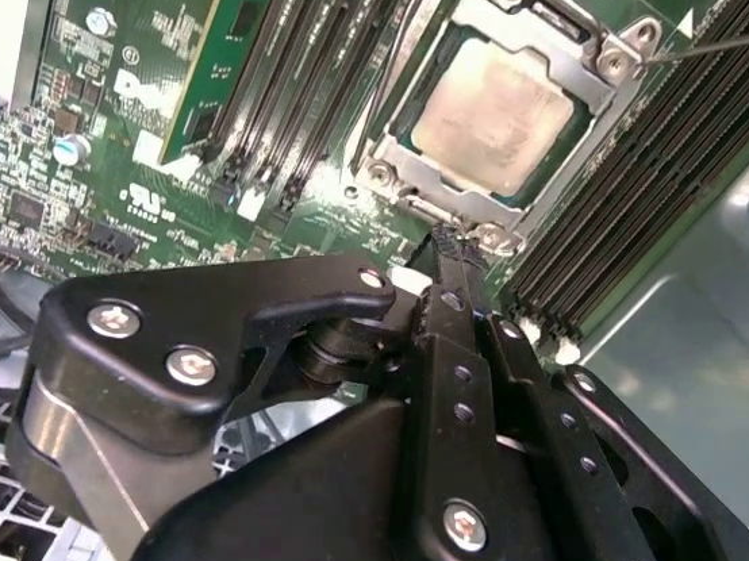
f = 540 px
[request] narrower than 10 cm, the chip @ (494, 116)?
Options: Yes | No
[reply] Yes
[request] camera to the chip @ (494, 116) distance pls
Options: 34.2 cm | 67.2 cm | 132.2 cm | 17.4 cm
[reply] 17.4 cm
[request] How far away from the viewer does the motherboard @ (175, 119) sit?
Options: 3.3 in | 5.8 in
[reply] 5.8 in
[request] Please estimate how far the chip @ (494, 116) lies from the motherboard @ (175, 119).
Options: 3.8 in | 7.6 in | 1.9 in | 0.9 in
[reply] 3.8 in
